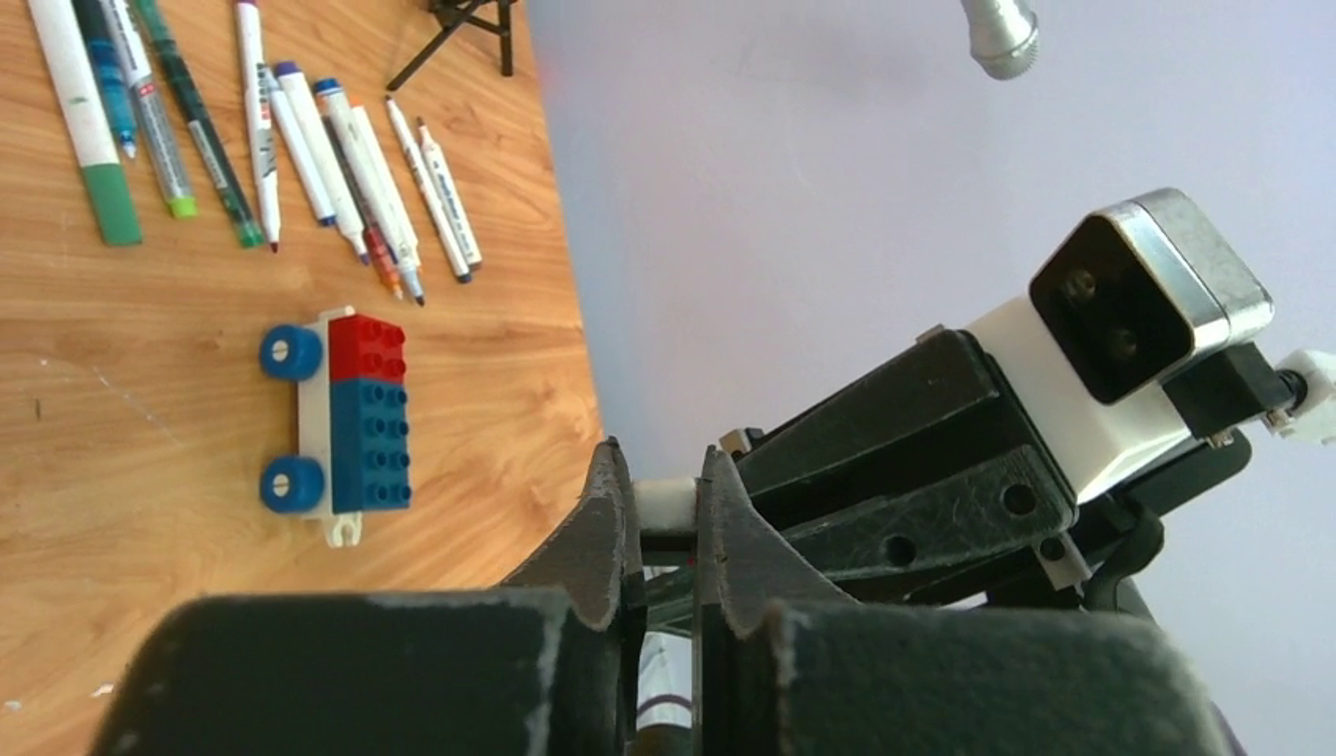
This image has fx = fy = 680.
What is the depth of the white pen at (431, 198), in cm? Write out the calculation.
Actual size ≈ 12.8 cm
Edges: (389, 97), (465, 280)
Size in the image = √((465 - 389)² + (280 - 97)²) = 198 px
Depth = focal length · actual size / size in the image = 680 · 12.8 / 198 = 44.0 cm
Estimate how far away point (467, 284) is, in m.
0.504
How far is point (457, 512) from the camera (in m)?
0.452
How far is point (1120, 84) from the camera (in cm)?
59.1
